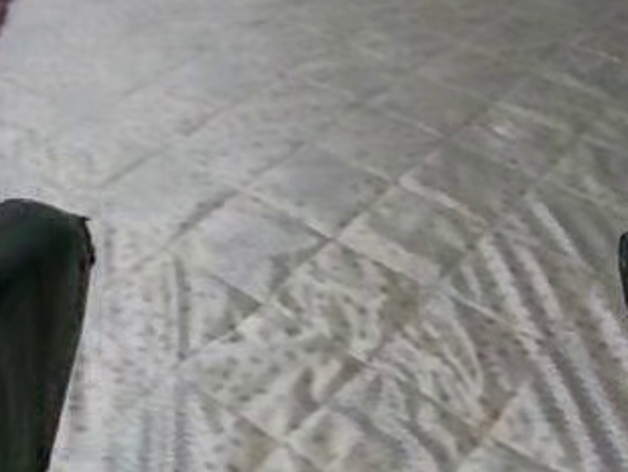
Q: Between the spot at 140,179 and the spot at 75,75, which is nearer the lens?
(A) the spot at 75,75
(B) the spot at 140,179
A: B
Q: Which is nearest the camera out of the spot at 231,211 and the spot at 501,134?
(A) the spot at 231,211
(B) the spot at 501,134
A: A
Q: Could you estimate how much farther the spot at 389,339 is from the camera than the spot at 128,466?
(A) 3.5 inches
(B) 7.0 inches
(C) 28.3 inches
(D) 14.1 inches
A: A
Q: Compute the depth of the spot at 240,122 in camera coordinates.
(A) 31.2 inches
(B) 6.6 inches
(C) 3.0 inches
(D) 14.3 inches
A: A
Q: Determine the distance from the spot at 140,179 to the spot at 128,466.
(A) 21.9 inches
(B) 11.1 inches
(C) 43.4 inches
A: B
